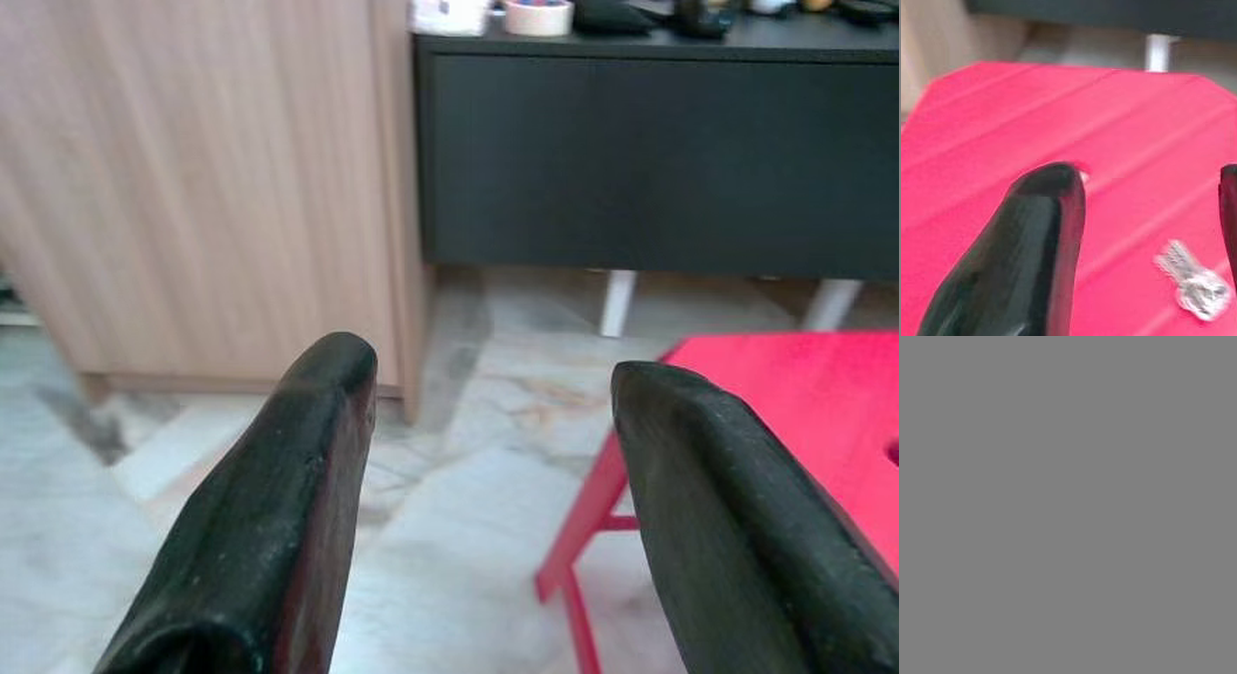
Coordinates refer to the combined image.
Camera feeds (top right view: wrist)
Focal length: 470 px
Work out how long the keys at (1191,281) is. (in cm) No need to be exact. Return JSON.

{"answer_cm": 4}

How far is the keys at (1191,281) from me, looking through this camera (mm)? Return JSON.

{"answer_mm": 234}

